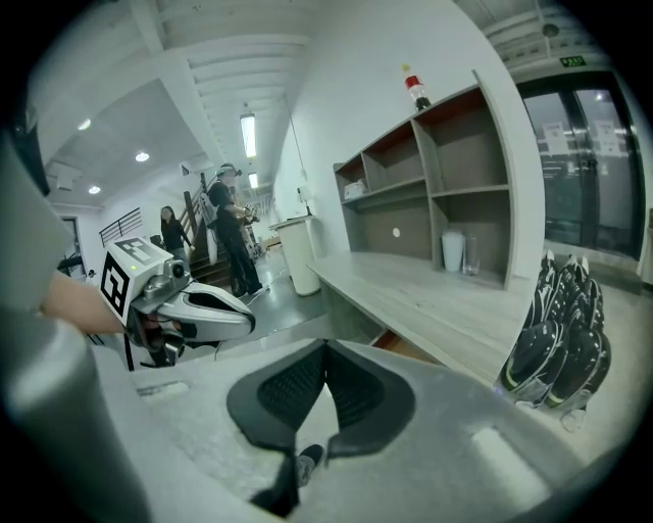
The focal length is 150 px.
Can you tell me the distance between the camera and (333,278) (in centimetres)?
69.2

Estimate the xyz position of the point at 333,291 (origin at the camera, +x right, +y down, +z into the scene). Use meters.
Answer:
(0.030, 0.202, 1.057)

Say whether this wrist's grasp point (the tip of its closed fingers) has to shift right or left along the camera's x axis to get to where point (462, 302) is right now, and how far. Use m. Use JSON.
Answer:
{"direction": "right", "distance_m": 0.352}

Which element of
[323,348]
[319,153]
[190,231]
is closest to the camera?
[323,348]

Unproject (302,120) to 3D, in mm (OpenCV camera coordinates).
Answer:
(-295, -1601, 1355)

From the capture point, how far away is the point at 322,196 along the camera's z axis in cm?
151.5

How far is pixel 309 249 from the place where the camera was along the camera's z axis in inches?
59.73

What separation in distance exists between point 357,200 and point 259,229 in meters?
3.921

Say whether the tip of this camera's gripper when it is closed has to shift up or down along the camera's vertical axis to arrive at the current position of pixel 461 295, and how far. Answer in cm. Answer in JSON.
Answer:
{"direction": "down", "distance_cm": 3.9}

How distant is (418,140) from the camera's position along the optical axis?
395 millimetres

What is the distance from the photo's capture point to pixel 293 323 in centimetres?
116.0

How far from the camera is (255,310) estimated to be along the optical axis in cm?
147.0

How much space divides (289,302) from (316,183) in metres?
1.289

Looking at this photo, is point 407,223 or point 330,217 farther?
point 330,217

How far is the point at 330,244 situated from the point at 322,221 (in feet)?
0.925

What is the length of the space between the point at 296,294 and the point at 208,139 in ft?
9.273

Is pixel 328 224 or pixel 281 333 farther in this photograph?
pixel 328 224

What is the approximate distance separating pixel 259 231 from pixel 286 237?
3284 mm

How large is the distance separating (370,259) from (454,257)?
418 millimetres

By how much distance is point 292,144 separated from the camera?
6.123 ft

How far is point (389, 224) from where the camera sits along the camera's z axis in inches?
32.76

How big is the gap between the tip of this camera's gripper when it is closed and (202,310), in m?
0.135

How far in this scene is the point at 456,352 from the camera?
0.678 feet

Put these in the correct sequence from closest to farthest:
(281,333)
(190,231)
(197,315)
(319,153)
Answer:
(197,315), (281,333), (319,153), (190,231)

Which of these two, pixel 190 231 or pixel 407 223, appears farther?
pixel 190 231

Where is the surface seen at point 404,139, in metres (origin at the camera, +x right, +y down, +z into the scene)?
(0.333, -0.542, 0.532)

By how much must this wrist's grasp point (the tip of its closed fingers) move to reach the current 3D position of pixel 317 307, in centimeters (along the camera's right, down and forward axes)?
(-8.8, 34.2, 120.0)
